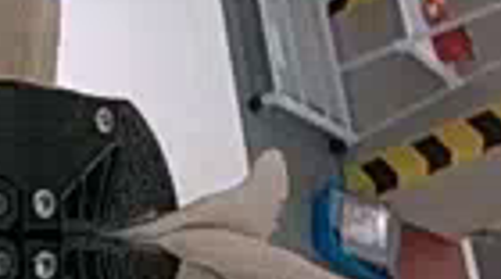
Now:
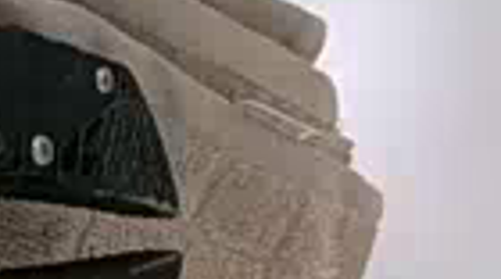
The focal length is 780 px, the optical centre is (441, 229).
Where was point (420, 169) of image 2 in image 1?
out of view
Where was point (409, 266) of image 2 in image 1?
[127, 46]
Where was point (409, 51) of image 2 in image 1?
out of view
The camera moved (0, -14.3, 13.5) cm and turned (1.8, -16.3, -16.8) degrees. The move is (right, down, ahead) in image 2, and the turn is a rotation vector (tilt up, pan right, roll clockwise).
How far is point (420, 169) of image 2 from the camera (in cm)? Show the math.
Same point in image 1: out of view, so can't triangulate
Depth ≈ 38.1 cm
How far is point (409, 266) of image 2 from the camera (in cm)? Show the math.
Same point in image 1: (127, 46)
Lens distortion: small
Corrected for the turn = (127, 46) rotated by (-1.8, 16.3, 16.8) degrees = (420, 35)
Parallax in y = 35 - 266 = -231 px
Pixels from centre = 35 - 229 = -194 px
Depth = (focal length · move down - pixels from centre · move ahead) / parallax = (780 · (-14.3) - (-194) · 13.5) / (-231) = (-11154 - (-2619)) / (-231) = -8535 / (-231) = 36.9 cm
